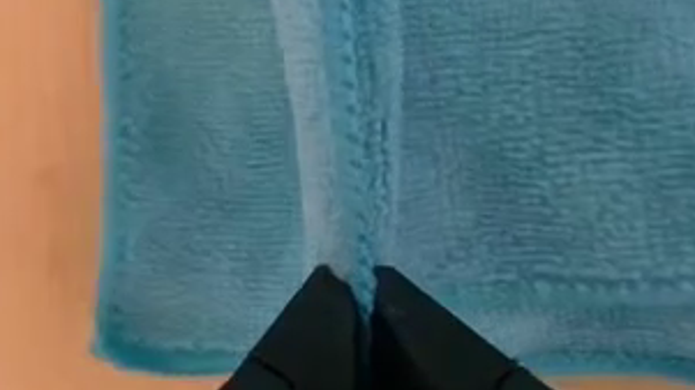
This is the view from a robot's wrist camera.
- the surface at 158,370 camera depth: 0.14 meters.
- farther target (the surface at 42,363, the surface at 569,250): The surface at 42,363.
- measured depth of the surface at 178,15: 0.13 meters.
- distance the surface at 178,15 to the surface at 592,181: 0.08 meters.
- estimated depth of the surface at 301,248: 0.13 meters.
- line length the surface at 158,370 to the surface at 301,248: 0.04 meters.
